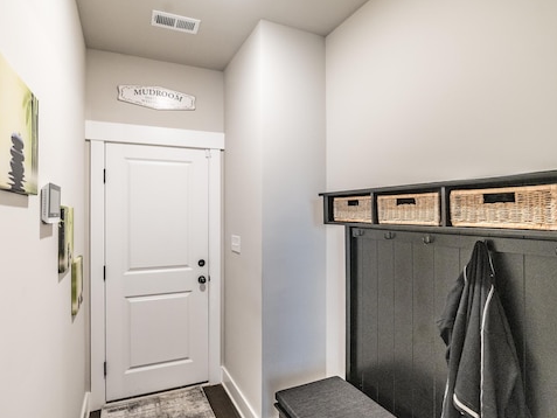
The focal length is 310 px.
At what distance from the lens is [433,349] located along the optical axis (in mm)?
1555

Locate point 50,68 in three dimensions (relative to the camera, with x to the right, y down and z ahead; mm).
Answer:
(-936, -578, 1146)

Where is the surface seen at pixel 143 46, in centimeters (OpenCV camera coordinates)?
(-106, -126, 225)

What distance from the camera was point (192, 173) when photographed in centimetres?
259

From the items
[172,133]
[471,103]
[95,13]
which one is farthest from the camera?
[172,133]

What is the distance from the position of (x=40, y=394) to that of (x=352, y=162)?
6.40ft

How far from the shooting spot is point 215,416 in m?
2.21

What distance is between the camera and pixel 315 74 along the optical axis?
2255 millimetres

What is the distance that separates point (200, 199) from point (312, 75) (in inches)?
52.5

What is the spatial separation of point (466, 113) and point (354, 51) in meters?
0.92

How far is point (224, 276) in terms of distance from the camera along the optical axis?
2717 mm

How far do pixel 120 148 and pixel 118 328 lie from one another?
4.75 feet

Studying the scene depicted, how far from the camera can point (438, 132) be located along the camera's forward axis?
1585 millimetres

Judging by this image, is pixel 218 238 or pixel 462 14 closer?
pixel 462 14

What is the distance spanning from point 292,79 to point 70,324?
2060mm

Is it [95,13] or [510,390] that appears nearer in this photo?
[510,390]

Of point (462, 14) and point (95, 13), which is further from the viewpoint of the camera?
point (95, 13)

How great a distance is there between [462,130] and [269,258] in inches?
49.3

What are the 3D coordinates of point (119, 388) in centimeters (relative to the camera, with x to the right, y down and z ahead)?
(-127, 143, 229)

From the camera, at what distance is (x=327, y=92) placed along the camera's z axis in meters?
2.28

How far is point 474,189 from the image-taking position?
127cm

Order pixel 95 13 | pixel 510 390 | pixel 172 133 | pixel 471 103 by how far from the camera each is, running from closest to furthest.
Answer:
1. pixel 510 390
2. pixel 471 103
3. pixel 95 13
4. pixel 172 133

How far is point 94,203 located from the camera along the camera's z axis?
2.23 metres
